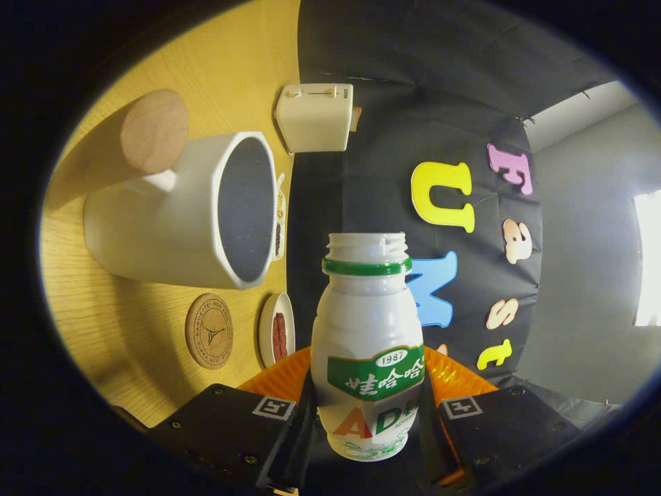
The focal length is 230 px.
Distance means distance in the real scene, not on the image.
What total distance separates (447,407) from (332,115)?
49.5 cm

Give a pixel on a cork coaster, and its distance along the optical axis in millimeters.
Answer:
(208, 331), 196 millimeters

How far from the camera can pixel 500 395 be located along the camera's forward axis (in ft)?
0.164

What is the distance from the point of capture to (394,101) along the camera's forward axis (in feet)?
2.630

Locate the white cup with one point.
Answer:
[179,213]

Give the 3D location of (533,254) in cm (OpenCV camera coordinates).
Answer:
(105.1, 2.6, 82.8)

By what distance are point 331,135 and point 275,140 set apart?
130mm

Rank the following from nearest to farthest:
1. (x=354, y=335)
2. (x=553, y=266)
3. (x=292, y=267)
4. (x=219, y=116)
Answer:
1. (x=354, y=335)
2. (x=219, y=116)
3. (x=292, y=267)
4. (x=553, y=266)

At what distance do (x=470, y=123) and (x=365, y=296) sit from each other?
1.276 metres

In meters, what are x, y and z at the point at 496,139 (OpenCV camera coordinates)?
(0.861, -0.713, 0.850)

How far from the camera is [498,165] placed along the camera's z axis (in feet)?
2.775

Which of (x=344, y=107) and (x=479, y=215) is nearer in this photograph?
(x=344, y=107)

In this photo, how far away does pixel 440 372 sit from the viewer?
8.9 centimetres

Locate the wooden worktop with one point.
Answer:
[124, 324]

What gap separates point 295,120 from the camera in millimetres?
380

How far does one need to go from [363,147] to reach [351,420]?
911mm

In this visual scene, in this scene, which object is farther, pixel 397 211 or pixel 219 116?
pixel 397 211

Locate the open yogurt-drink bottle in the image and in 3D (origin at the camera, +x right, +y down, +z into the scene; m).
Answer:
(368, 345), at (0.014, 0.044, 0.081)

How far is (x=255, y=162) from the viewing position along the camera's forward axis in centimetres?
12.3

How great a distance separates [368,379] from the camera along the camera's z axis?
7.8cm

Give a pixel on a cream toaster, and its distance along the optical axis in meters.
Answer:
(314, 116), 0.377 meters

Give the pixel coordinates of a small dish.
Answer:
(275, 329)

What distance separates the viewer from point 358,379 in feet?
0.258
